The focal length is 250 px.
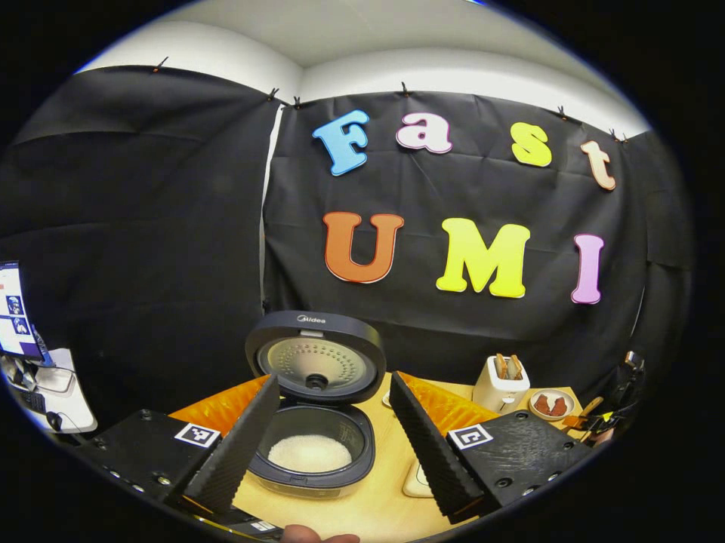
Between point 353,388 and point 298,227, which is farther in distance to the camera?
point 298,227

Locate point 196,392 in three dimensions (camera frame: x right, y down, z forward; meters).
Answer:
(-0.678, 0.577, 0.700)

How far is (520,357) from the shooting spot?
27.25 inches

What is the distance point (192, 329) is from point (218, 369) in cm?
23.7

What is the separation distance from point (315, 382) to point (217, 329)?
65.6 centimetres

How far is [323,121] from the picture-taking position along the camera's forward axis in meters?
0.873

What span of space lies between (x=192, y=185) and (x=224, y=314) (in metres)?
0.582

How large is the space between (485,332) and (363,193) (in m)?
0.736

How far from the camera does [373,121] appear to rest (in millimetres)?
822

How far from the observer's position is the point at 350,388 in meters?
0.364

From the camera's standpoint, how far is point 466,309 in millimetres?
783

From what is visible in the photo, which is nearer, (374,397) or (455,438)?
(455,438)

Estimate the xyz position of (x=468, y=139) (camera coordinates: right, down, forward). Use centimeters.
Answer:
(41.8, -57.1, 72.8)

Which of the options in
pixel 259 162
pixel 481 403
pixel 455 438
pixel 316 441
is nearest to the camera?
pixel 455 438

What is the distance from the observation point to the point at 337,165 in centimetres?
88.4

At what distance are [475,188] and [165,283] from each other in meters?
1.155

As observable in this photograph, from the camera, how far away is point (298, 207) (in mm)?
933

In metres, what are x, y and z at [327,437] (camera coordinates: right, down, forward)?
(-0.063, 0.380, 0.373)

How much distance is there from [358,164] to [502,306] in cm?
80.7

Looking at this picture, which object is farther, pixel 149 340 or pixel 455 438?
pixel 149 340

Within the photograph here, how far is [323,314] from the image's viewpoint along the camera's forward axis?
0.998 feet

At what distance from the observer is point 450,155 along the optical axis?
75.8 centimetres

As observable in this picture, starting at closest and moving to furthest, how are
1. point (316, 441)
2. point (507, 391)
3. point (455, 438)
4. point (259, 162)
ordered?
point (455, 438) → point (316, 441) → point (507, 391) → point (259, 162)
